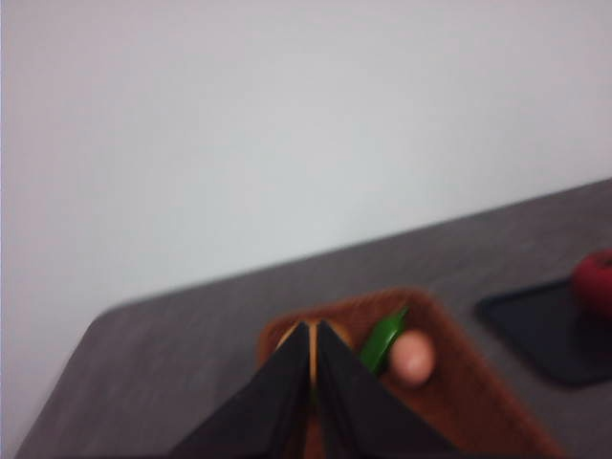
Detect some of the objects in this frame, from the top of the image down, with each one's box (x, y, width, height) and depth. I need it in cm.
1. black tray: [476, 279, 136, 106]; 50.1 cm
2. brown tray: [257, 289, 308, 169]; 37.4 cm
3. pink egg: [389, 330, 46, 57]; 42.2 cm

